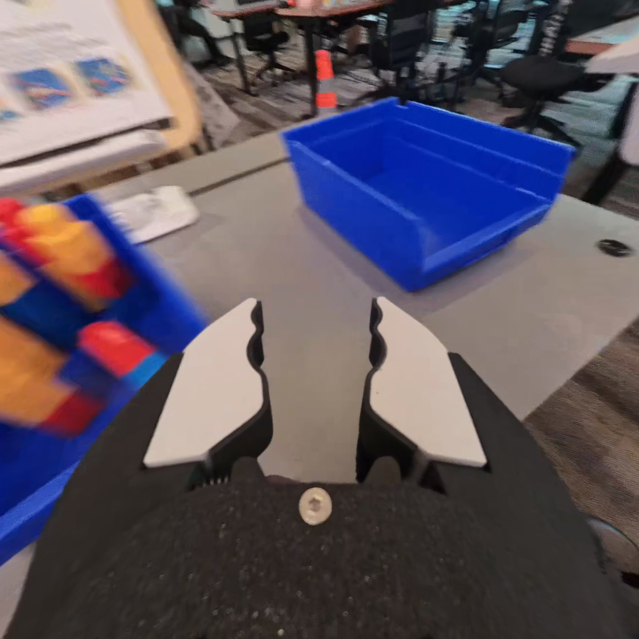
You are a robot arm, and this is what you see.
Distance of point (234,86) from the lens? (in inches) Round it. 157
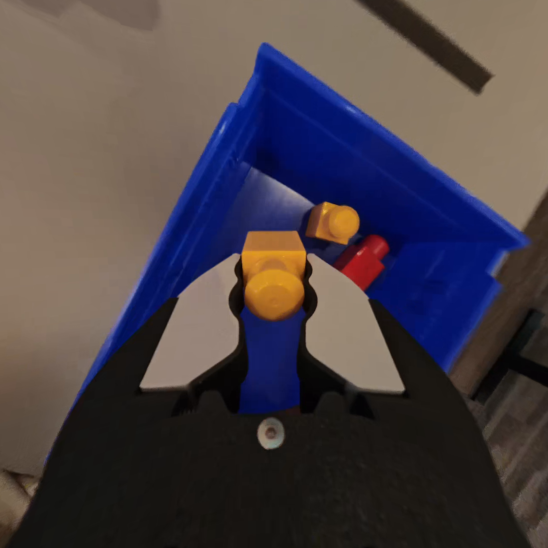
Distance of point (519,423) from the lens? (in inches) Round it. 51
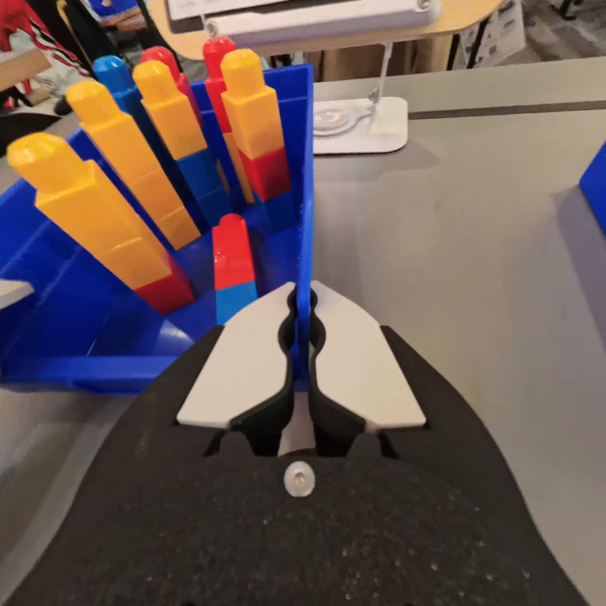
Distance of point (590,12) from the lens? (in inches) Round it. 101
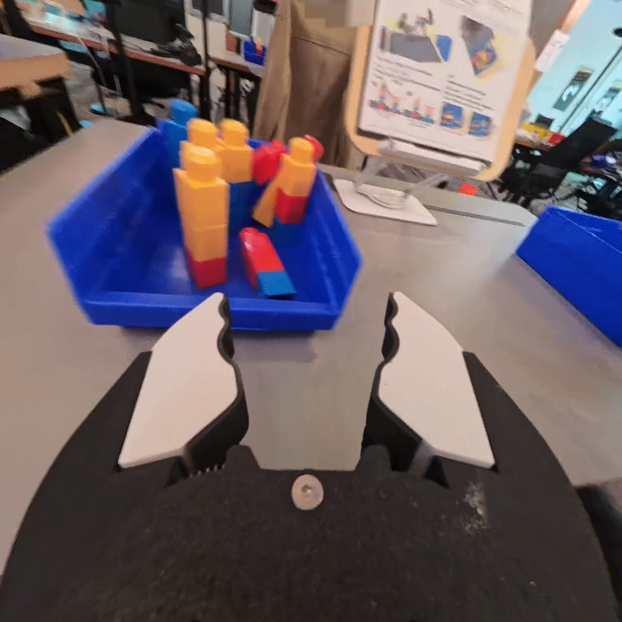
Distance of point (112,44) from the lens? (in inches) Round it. 64
